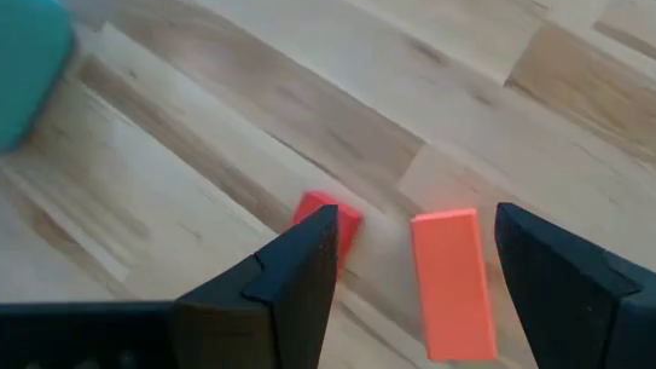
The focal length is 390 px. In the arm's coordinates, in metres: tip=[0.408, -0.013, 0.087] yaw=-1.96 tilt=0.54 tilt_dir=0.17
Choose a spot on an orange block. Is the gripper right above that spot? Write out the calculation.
Orange block: at (445, 231)
Spot straight below the gripper: (453, 208)
Offset right in the image: about -0.003 m
Offset up in the image: about -0.010 m
Image right, in the arm's axes = (cos(yaw), sin(yaw)) = (cos(-1.96), sin(-1.96)) = (-0.379, -0.925)
Image up, in the arm's axes = (-sin(yaw), cos(yaw)) = (0.925, -0.379)
Move = offset right * image right + offset up * image up = -0.003 * (-0.379, -0.925) + (-0.010) * (0.925, -0.379) = (-0.008, 0.007) m
Target = tip + move = (0.408, -0.013) + (-0.008, 0.007) = (0.400, -0.006) m
Distance to move = sqrt((-0.008)^2 + 0.007^2) = 0.011 m
Lined up (within 0.02 m)? 0.011 < 0.02, so yes
